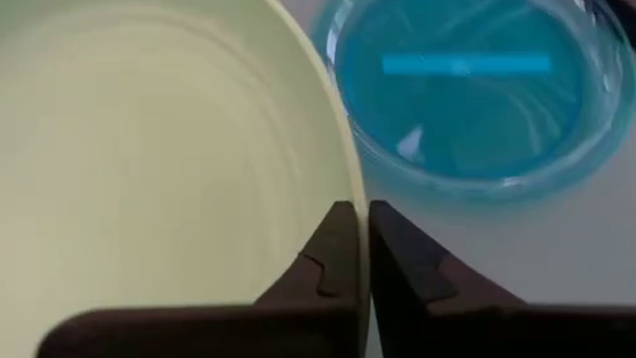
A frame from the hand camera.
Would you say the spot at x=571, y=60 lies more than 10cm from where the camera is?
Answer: Yes.
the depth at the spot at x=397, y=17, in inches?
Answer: It's about 8.7in away.
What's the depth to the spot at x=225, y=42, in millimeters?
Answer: Maybe 139mm.
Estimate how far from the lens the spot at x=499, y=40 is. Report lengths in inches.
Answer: About 8.3in from the camera.
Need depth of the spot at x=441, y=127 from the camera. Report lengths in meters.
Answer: Close to 0.195m.
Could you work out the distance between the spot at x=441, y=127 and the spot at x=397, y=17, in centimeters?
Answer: Roughly 6.9cm.
